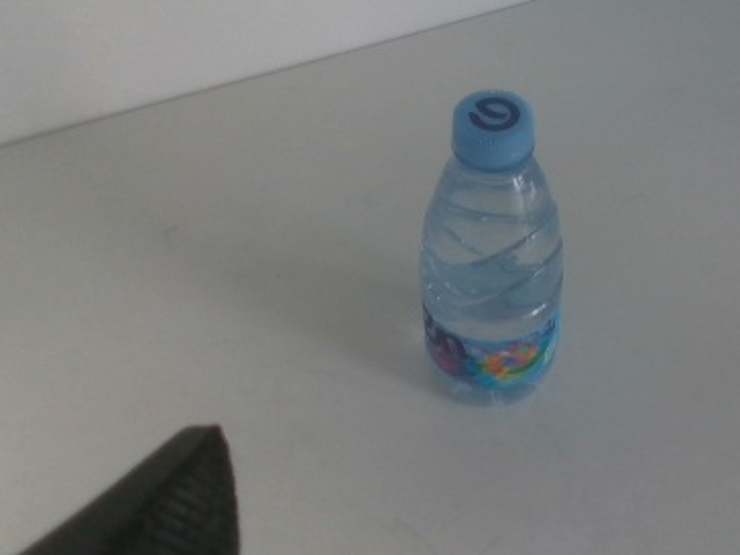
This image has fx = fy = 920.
[INFO] the bottle at (495,255) span across: 59 mm
[INFO] the bottle at (495,255) distance from lens: 359 mm
